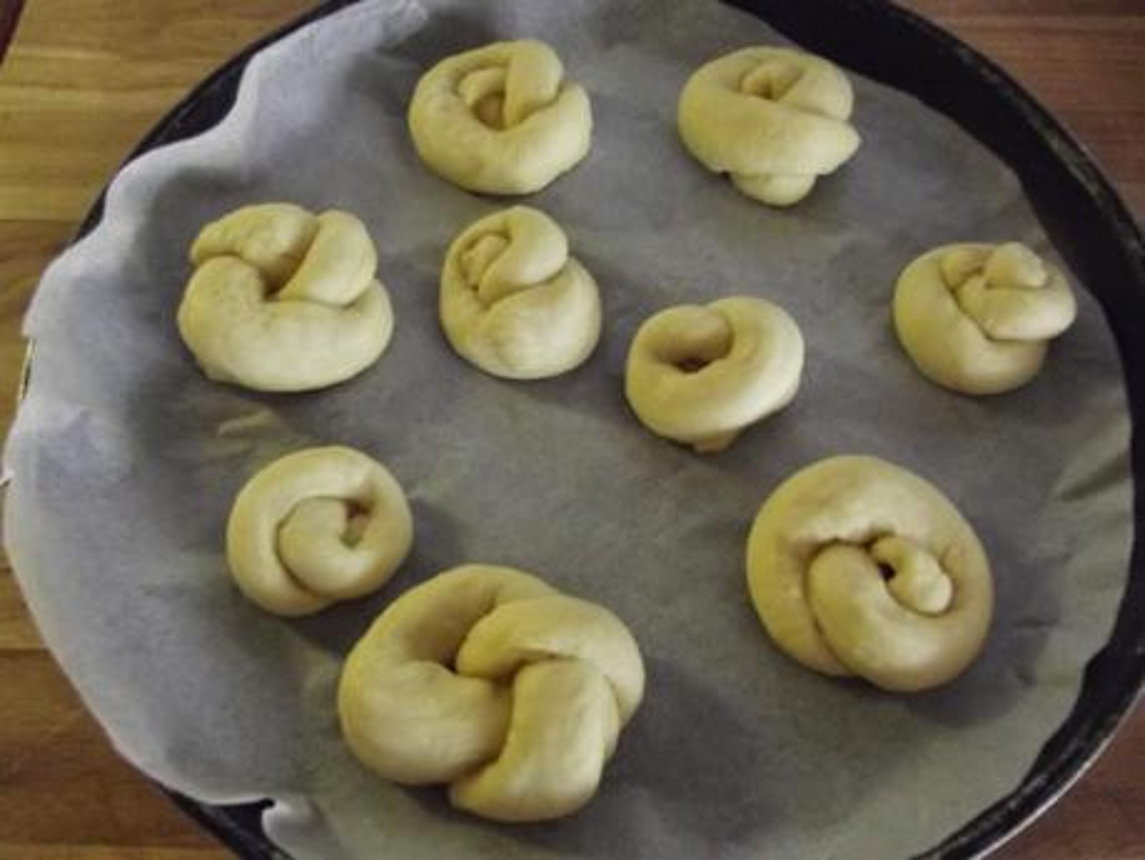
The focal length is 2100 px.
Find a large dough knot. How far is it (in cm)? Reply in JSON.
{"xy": [492, 691], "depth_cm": 63.4}
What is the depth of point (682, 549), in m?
0.700
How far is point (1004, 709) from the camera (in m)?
0.653
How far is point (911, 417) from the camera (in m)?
0.730
